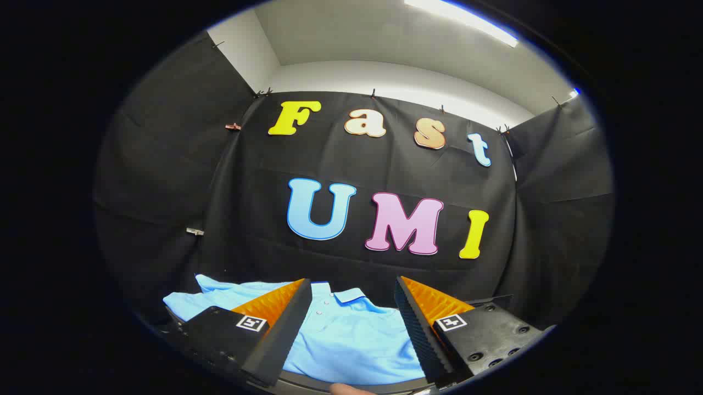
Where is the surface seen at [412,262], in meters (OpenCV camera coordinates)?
(0.275, 0.353, 0.795)

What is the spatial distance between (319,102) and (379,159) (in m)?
0.677

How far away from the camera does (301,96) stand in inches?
42.43

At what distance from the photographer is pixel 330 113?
1.028 m

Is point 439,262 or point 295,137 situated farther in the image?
point 295,137

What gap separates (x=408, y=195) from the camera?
0.886 meters

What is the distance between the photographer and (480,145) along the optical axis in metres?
1.006

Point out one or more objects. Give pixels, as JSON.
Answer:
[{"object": "blue shirt", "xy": [351, 335]}]

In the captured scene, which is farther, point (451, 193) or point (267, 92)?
point (267, 92)

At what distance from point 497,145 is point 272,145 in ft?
5.489

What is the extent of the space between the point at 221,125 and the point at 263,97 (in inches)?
20.47

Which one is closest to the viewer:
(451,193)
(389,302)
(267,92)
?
(389,302)

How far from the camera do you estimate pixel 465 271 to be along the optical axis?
77.6 centimetres

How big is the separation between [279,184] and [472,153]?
124.4 cm

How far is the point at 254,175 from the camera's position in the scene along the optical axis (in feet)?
2.946

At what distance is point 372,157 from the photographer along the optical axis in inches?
36.99

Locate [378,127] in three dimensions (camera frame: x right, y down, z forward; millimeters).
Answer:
(134, -523, 1006)

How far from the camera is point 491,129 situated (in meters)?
1.069
